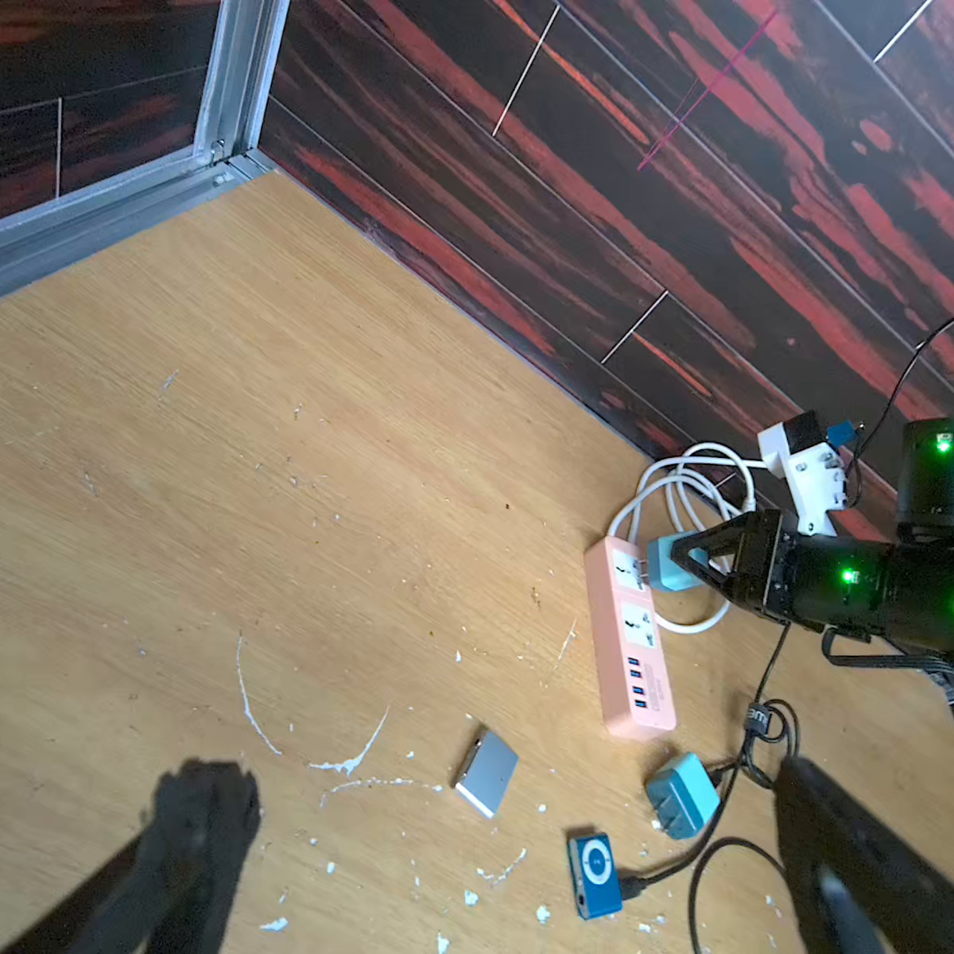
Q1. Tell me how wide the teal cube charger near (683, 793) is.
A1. It measures about 4.7 centimeters.

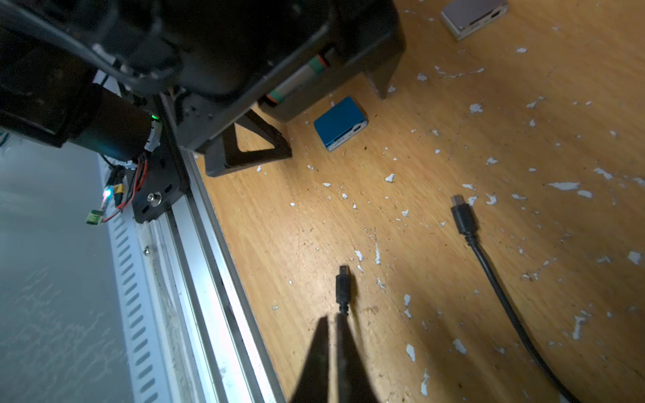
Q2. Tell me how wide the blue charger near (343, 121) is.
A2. It measures about 4.1 centimeters.

